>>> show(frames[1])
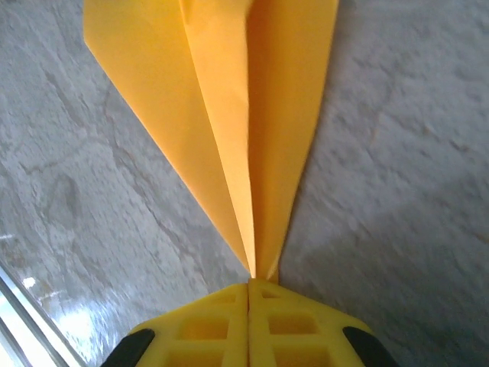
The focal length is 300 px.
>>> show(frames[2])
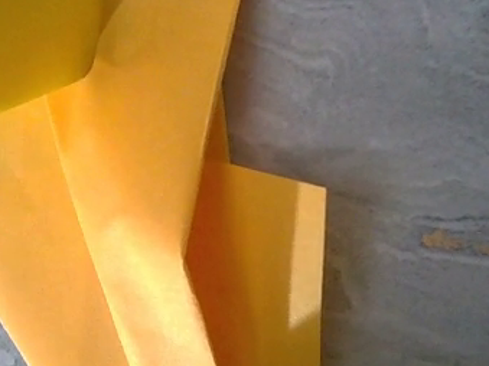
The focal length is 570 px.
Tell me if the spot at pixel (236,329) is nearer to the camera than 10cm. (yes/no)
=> Yes
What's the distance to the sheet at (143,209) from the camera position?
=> 9.1cm
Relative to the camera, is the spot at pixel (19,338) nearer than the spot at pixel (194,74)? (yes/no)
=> No
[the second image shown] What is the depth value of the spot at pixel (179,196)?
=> 8.7cm
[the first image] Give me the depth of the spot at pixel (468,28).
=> 6.3cm
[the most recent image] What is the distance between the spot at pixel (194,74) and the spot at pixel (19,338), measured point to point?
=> 7.0cm
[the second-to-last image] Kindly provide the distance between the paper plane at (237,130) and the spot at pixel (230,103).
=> 0.9cm
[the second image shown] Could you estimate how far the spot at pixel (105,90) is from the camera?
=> 9.5cm
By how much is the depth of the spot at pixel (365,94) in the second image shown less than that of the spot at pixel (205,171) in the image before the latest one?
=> 2.6cm
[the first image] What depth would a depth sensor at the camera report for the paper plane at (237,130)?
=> 9.0cm
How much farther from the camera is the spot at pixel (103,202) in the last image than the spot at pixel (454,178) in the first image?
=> 3.0cm
